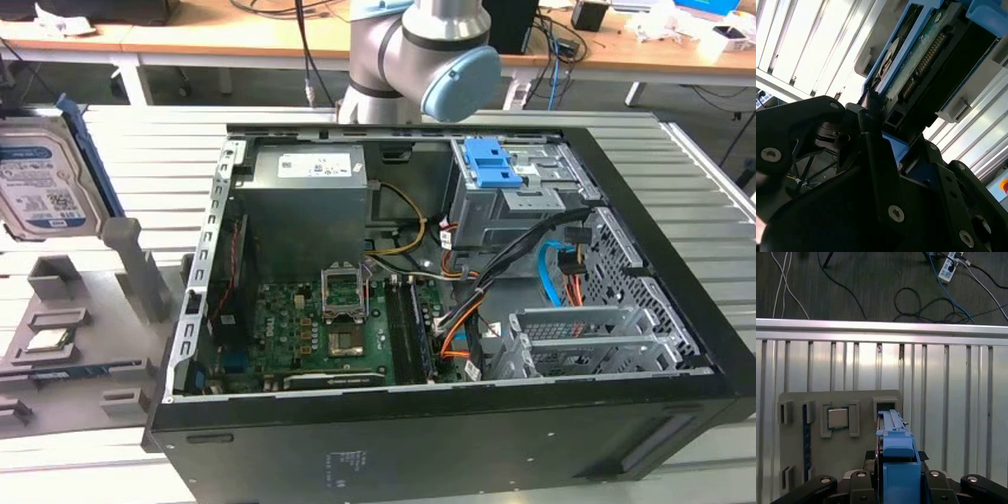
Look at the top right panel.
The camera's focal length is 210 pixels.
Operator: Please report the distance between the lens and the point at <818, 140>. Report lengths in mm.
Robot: I'd say 105 millimeters.
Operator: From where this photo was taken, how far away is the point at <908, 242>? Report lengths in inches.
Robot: The depth is 2.5 inches.
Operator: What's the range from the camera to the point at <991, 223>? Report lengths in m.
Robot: About 0.094 meters.
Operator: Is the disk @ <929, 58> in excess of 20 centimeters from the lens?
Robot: No
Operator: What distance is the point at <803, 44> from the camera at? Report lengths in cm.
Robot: Roughly 32.8 centimeters from the viewpoint.
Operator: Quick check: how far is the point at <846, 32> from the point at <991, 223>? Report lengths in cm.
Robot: It comes to 31.1 centimeters.
